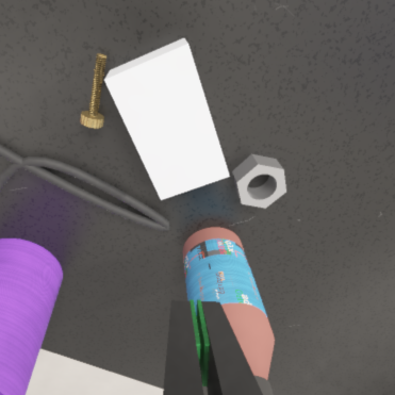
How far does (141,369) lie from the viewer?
1.202 feet

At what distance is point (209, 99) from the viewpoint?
8.25 inches

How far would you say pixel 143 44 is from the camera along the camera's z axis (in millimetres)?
188

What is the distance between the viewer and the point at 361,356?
39.1 cm

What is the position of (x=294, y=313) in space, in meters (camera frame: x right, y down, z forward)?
(0.098, 0.119, 0.336)

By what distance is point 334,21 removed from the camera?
0.20 metres

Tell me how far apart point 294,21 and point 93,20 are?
114 millimetres

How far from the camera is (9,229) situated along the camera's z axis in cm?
24.3

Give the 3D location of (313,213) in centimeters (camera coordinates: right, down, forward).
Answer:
(9.2, 1.3, 26.9)

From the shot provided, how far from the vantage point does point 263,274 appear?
11.86 inches

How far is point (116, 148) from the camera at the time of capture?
219 millimetres

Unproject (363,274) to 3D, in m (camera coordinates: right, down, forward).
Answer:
(0.153, 0.073, 0.315)

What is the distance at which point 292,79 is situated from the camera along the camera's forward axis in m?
0.21
